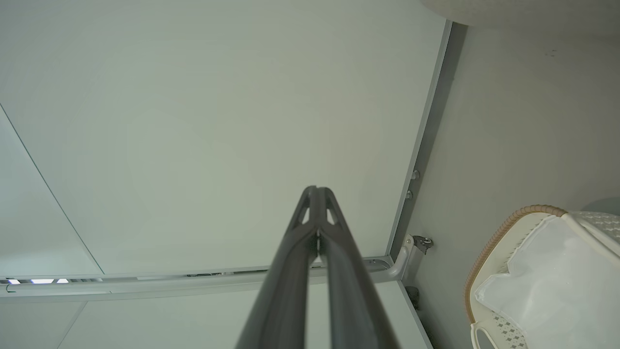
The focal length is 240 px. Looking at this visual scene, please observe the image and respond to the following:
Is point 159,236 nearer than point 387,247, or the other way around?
point 159,236

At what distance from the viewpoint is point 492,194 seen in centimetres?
56.6

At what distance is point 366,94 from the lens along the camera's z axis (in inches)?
26.26

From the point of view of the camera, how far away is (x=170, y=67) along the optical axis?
0.583 meters

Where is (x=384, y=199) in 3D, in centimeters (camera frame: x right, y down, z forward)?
(27.2, 9.5, 86.5)

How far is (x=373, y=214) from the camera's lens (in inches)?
35.32

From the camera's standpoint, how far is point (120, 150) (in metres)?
0.665

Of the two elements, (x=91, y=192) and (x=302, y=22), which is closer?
(x=302, y=22)

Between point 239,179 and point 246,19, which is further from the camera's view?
point 239,179

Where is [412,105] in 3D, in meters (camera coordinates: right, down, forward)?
(0.302, -0.199, 0.695)

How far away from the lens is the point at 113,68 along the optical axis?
567mm

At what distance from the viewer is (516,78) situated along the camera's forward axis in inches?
19.44

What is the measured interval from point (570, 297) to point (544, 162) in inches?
9.45

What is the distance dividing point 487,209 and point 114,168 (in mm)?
1037

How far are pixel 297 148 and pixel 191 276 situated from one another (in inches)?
26.85

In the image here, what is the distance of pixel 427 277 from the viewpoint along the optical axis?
841 millimetres

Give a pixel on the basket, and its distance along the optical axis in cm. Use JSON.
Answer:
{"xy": [499, 232], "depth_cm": 38.2}

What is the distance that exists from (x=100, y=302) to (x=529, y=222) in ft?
4.049
